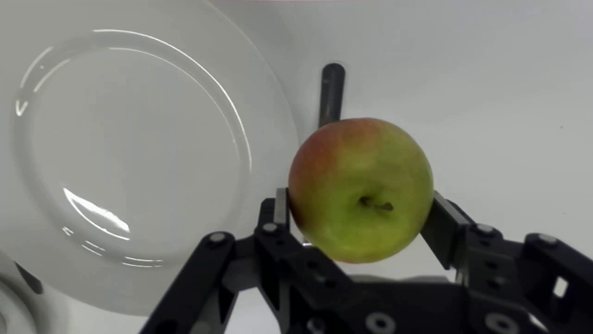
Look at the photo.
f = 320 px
Operator: Can I get the width of the apple seen at (x=361, y=185) (centimeters)?
Robot: 6.5 cm.
Operator: What is the depth value of the apple seen at (x=361, y=185) (centimeters)?
Robot: 13.4 cm.
